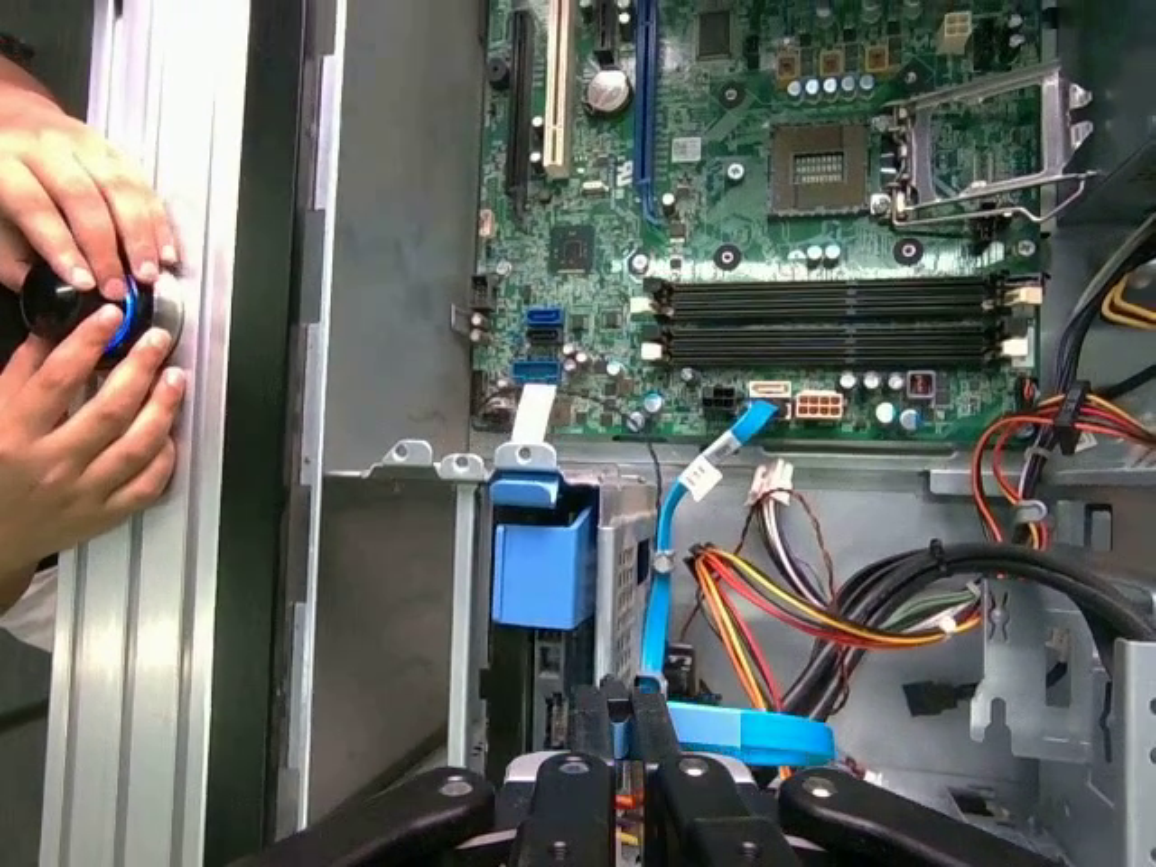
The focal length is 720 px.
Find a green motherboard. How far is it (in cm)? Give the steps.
Position in the image: (761, 279)
Edge pixels: (481, 214), (1035, 224)
Apparent span = √((1035 − 481)² + (224 − 214)²) = 554 px
Actual span ≈ 23.9 cm
Depth = focal length × actual span ÷ apparent span = 720 × 23.9 ÷ 554 = 31.1 cm
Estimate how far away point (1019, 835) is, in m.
0.272
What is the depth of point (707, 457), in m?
0.267
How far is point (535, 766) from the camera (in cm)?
11.7
